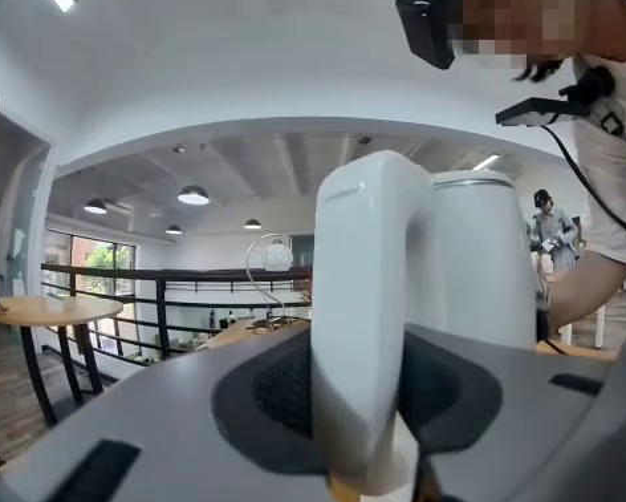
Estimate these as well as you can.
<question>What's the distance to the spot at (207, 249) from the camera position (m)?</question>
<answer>Around 6.92 m</answer>
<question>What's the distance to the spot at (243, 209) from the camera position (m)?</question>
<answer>Around 6.98 m</answer>
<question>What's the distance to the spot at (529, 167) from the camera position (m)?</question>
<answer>Around 2.67 m</answer>
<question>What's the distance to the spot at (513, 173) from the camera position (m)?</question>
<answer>Around 3.02 m</answer>
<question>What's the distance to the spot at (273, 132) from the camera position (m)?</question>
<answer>Around 1.56 m</answer>
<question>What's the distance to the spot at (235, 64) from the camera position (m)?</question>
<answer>Around 1.41 m</answer>
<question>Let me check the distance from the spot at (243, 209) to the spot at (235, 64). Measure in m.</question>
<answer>Around 5.81 m</answer>
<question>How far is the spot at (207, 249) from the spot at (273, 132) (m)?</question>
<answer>Around 6.41 m</answer>
